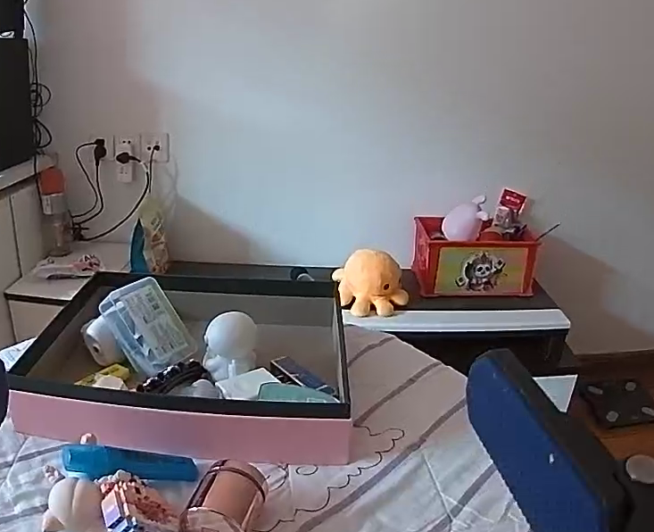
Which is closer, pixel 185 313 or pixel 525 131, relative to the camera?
pixel 185 313

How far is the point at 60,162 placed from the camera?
58.88 inches

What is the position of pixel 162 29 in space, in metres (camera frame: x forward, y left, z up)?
(1.389, 0.448, 0.658)

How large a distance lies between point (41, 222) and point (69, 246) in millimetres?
114

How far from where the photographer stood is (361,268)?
135.2 cm

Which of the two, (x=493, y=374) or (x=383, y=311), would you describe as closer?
(x=493, y=374)

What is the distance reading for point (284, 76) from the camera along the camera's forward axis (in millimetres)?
1446

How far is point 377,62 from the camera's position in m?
1.44

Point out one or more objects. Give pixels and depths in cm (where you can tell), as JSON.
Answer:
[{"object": "small checkered block toy", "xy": [142, 517], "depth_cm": 30.3}, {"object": "white figurine", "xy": [231, 343], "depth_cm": 48.0}, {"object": "clear plastic case", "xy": [146, 323]}, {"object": "blue bar", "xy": [128, 463], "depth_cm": 34.9}, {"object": "pink box", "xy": [180, 422], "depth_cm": 39.4}, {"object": "glossy rose-pink cylinder", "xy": [227, 497], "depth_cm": 32.5}]

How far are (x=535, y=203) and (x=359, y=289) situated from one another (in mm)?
645

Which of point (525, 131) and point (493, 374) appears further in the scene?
point (525, 131)

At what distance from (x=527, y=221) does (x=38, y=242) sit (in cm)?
144.5

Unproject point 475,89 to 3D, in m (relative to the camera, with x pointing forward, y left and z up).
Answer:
(1.470, -0.433, 0.483)

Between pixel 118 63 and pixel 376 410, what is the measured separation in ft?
4.37

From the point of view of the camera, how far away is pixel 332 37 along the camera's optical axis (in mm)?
1414

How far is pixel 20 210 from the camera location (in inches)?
51.58

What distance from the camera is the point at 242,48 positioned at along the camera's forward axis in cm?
141.6

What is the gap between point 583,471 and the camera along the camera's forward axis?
7.6cm
